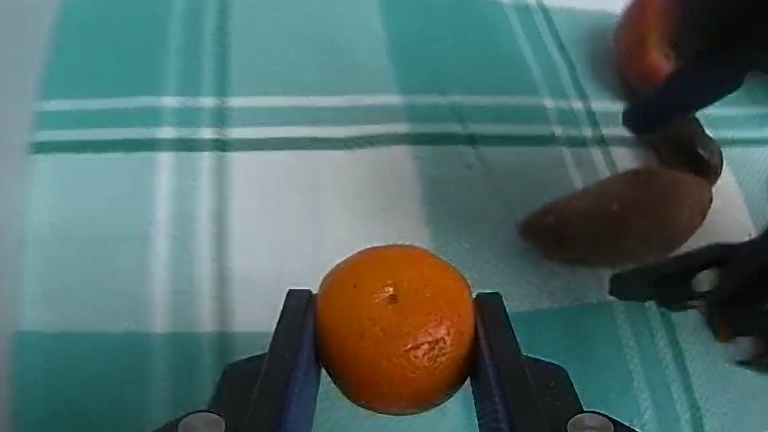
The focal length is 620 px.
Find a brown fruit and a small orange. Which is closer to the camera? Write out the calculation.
Brown fruit: at (635, 217), depth ≈ 22.4 cm
Small orange: at (395, 312), depth ≈ 10.8 cm
Comparison: 10.8 < 22.4
Closer: small orange
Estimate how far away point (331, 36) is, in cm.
29.5
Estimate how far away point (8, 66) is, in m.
0.20
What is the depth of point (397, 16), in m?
0.31
